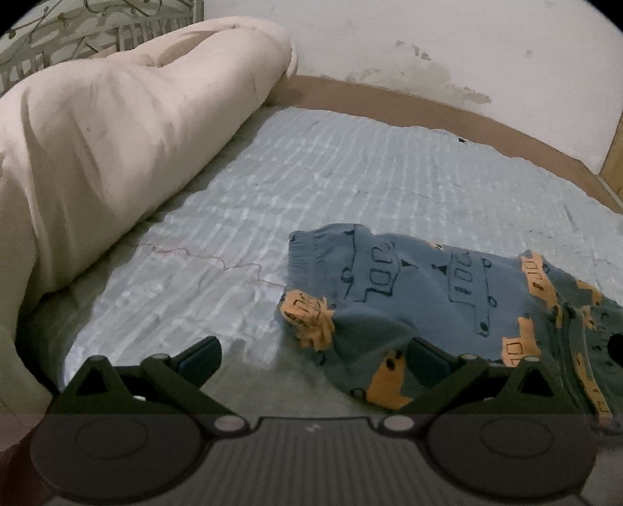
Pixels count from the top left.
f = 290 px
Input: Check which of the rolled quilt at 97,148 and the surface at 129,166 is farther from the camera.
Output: The surface at 129,166.
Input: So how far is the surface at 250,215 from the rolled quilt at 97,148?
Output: 175 millimeters.
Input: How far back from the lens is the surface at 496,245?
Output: 288 millimeters.
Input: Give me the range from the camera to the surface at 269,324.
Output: 204 millimeters.
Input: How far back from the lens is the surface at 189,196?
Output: 319 millimeters.
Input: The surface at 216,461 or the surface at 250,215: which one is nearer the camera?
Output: The surface at 216,461.
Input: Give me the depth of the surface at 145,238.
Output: 261 millimeters.
